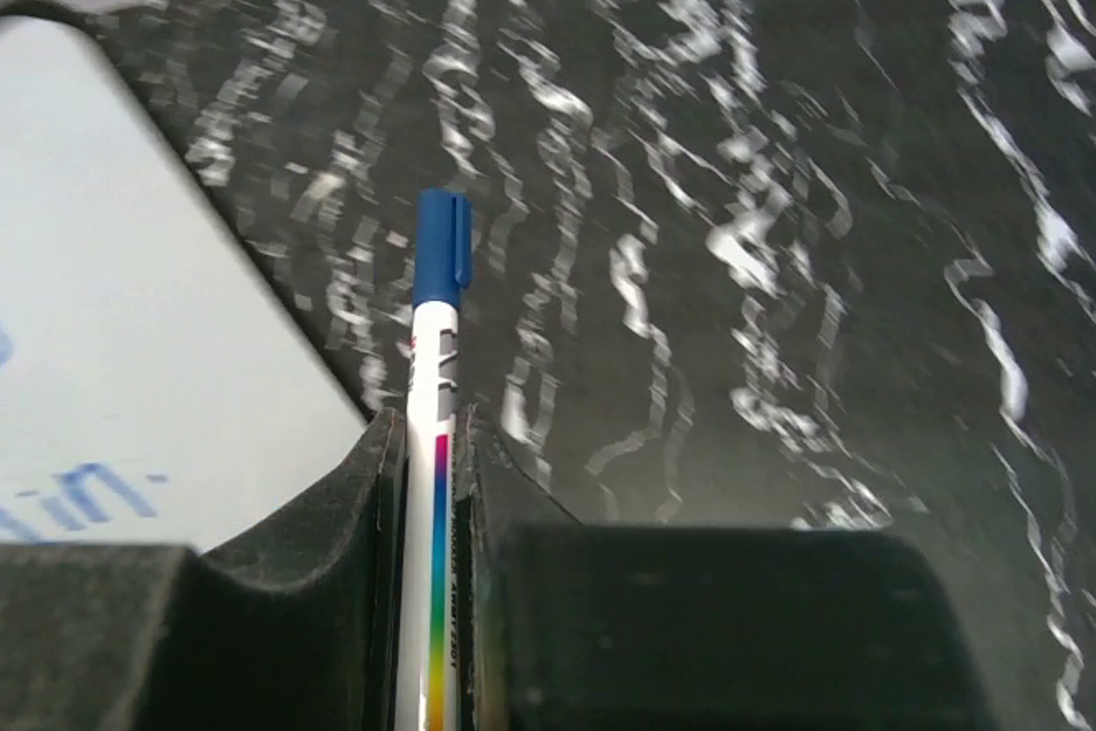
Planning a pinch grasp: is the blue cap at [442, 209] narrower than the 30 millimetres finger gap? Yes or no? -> yes
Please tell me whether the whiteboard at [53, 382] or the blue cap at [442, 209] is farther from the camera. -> the whiteboard
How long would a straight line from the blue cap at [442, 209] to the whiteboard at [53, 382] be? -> 14.8 centimetres
